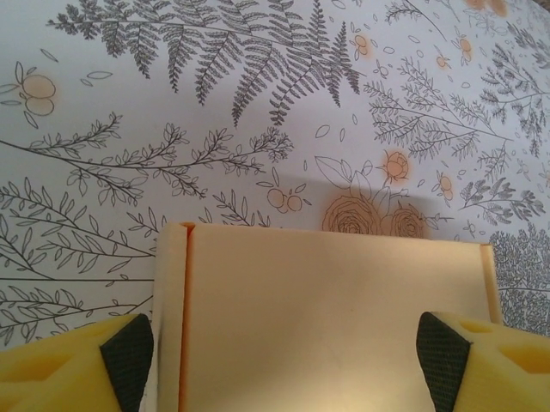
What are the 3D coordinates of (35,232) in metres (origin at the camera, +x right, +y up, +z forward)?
(-0.085, -0.009, 0.116)

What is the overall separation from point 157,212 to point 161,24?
8.8cm

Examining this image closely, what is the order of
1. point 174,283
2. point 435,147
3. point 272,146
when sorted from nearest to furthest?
point 174,283 → point 272,146 → point 435,147

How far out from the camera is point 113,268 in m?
0.125

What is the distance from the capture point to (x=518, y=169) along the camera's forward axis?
0.272 m

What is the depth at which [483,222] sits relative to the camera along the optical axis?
235 millimetres

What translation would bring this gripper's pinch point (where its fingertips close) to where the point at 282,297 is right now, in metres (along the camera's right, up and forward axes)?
(0.000, 0.005, 0.016)

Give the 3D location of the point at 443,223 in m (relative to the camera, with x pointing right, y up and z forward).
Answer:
(0.107, -0.011, 0.215)

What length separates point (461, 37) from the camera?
27.2cm

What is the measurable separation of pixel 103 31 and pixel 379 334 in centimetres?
16.6

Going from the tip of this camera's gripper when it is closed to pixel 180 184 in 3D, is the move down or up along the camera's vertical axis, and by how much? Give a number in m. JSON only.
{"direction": "up", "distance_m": 0.044}

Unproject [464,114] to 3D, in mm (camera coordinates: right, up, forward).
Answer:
(141, 70, 251)

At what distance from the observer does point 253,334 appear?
10.2 centimetres

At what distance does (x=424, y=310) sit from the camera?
0.137m

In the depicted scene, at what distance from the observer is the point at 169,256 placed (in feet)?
0.319

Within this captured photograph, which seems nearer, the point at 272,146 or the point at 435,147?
the point at 272,146

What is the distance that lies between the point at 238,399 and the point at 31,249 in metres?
0.087

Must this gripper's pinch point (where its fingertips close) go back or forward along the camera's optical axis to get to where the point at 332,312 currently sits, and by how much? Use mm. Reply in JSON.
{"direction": "forward", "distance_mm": 23}

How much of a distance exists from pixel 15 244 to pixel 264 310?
0.088 meters

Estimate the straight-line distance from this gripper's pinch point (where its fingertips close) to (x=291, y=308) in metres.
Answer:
0.016

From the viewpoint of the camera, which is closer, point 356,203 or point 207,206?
point 207,206

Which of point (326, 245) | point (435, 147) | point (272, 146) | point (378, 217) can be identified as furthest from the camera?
point (435, 147)

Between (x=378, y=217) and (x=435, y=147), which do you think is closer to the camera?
(x=378, y=217)

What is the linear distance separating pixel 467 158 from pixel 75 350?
258mm

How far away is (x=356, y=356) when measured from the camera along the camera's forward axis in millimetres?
117

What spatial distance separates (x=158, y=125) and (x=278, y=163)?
0.192 ft

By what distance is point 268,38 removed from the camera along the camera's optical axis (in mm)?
180
